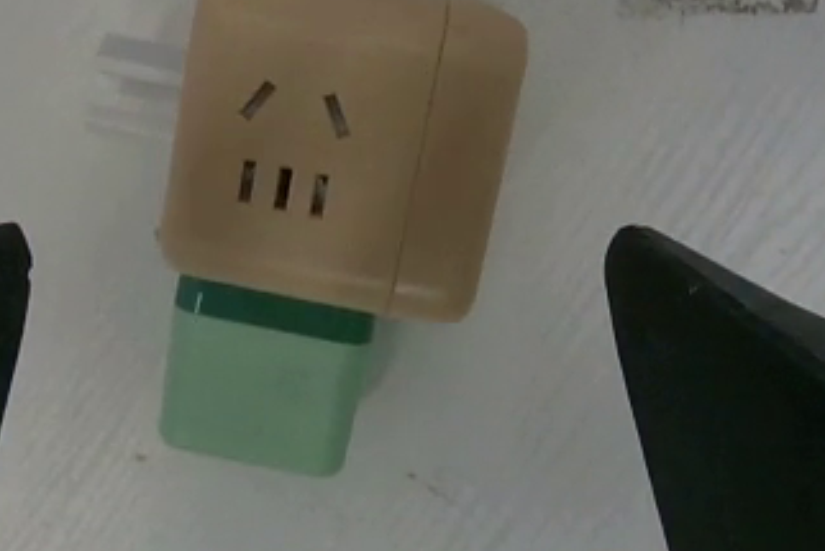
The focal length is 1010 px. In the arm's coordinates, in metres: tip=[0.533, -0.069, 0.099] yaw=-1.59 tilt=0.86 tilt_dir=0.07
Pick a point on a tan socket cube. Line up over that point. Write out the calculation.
Tan socket cube: pixel (347, 111)
Where the gripper would land: (332, 233)
Error right in the image: about 0.003 m
Error up in the image: about 0.021 m
Image right, in the arm's axes = (cos(yaw), sin(yaw)) = (cos(-1.59), sin(-1.59)) = (-0.019, -1.000)
Image up, in the arm's axes = (-sin(yaw), cos(yaw)) = (1.000, -0.019)
Move = error right * image right + error up * image up = 0.003 * (-0.019, -1.000) + 0.021 * (1.000, -0.019) = (0.021, -0.003) m
New position = tip + move = (0.533, -0.069) + (0.021, -0.003) = (0.554, -0.072) m
Length of the move = sqrt(0.021^2 + (-0.003)^2) = 0.021 m
Lined up before the move (within 0.02 m)? 0.021 >= 0.02, so no
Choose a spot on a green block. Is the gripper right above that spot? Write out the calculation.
Green block: pixel (267, 372)
Where the gripper would land: (332, 233)
Error right in the image: about -0.015 m
Error up in the image: about -0.032 m
Image right, in the arm's axes = (cos(yaw), sin(yaw)) = (cos(-1.59), sin(-1.59)) = (-0.019, -1.000)
Image up, in the arm's axes = (-sin(yaw), cos(yaw)) = (1.000, -0.019)
Move = error right * image right + error up * image up = -0.015 * (-0.019, -1.000) + (-0.032) * (1.000, -0.019) = (-0.032, 0.016) m
New position = tip + move = (0.533, -0.069) + (-0.032, 0.016) = (0.501, -0.053) m
Length of the move = sqrt((-0.032)^2 + 0.016^2) = 0.036 m
Lined up (within 0.02 m)? 0.036 >= 0.02, so no
